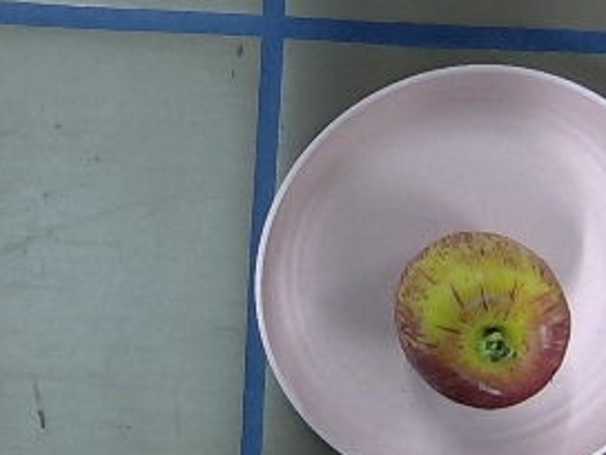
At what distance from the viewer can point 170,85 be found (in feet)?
1.537

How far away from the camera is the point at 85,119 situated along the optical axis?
47.2cm

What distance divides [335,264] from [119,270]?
0.337ft

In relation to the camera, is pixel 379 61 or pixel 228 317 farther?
pixel 228 317

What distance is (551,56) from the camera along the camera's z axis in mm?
468

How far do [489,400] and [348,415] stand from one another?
85 mm

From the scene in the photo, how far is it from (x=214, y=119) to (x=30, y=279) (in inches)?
4.63

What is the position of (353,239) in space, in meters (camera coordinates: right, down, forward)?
(0.023, 0.006, 0.483)

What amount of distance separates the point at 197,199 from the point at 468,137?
5.09 inches

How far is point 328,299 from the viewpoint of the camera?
490mm

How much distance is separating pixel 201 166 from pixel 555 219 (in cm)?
16.7

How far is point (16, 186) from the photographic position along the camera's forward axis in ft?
1.572

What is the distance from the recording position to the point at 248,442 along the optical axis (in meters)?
0.514

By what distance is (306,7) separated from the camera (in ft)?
1.512

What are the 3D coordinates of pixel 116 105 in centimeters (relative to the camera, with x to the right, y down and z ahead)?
(-8.6, -5.6, 47.1)

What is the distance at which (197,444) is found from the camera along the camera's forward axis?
0.514m

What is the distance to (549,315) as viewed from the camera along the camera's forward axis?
42.3 cm

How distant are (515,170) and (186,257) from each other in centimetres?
15.9

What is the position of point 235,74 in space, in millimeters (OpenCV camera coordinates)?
(-31, -70, 468)
